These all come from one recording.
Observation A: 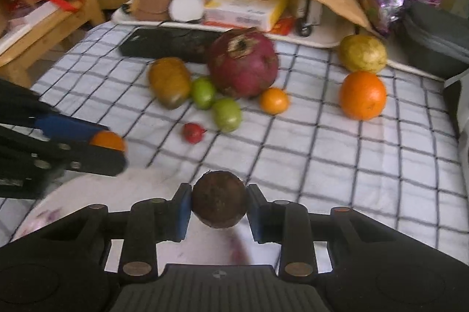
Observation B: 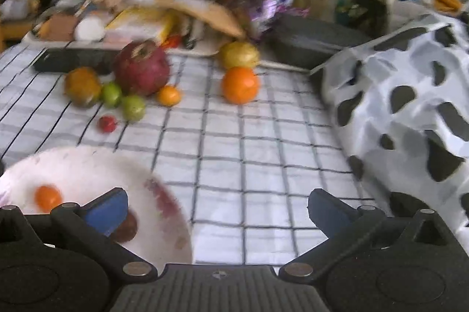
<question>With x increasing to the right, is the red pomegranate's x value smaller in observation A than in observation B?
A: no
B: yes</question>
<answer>A</answer>
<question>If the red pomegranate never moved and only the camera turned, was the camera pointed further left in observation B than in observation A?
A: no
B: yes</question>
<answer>A</answer>
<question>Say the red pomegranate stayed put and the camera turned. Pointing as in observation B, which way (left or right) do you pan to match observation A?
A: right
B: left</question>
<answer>B</answer>
